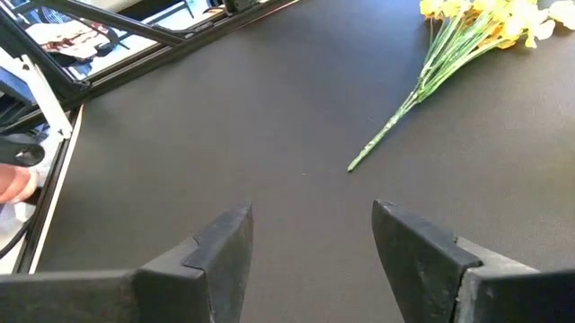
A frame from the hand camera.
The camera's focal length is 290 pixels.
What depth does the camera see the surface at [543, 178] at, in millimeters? 203 mm
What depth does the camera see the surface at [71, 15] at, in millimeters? 501 mm
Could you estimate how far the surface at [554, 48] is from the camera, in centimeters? 28.2 cm
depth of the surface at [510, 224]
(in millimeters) 190 mm
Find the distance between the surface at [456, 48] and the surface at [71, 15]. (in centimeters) 60.6 cm
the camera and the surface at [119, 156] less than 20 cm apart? no
